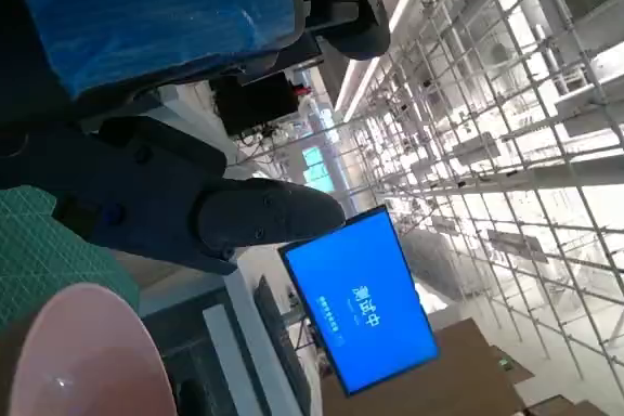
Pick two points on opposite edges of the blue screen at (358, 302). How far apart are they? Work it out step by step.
Real span ≈ 34.0 cm
Edges: (314, 322), (411, 280)
Span in the image = √((411 - 314)² + (322 - 280)²) = 106 px
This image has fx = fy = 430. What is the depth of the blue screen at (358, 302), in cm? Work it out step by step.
Depth = focal length × real span / span in the image = 430 × 34.0 / 106 = 137.9 cm
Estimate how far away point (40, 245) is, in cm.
41.5
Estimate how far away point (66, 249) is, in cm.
45.7
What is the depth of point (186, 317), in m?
1.102
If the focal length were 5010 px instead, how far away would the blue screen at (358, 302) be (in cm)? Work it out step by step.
Depth = focal length × real span / span in the image = 5010 × 34.0 / 106 = 1607.0 cm
